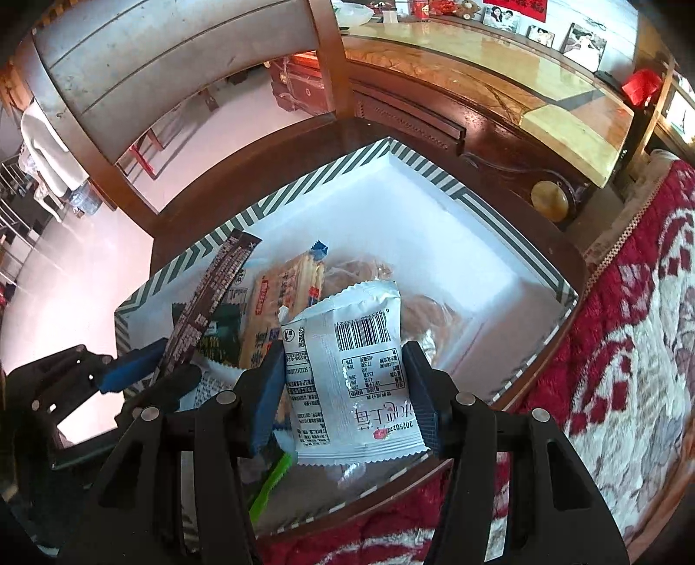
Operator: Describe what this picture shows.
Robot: A black gripper holds a white printed packet above a white box with a striped rim, which contains other wrapped items and sits on a wooden chair beside a red and white patterned fabric.
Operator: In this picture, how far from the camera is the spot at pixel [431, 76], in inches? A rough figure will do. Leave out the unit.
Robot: 15
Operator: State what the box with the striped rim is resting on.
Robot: The box is on the seat of a wooden chair.
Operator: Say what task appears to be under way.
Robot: The gripper seems to be picking up or putting down a packaged item at the box.
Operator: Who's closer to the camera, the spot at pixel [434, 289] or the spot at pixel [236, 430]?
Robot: spot at pixel [236, 430]
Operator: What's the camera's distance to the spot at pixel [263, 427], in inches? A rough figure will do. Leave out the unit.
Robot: 3
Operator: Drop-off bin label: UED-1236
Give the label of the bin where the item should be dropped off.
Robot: UED-1236
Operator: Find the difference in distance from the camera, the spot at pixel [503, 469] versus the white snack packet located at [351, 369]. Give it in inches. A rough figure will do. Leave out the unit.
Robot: 1
